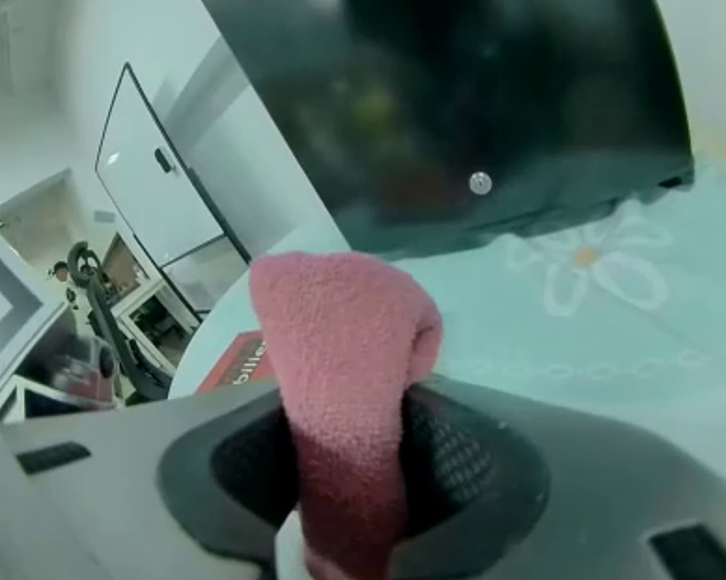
Input: Estimate the distance between the camera and the point at [376, 40]. Use cm.
Output: 18.3 cm or so.
Input: Locate any cloth and estimate the distance from the camera (cm).
Output: [338, 392], 7.4 cm
Input: How far does the camera sit from the point at [260, 295] in cm?
Output: Depth: 8.2 cm.
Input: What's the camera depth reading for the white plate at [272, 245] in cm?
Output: There isn't a white plate in this view.
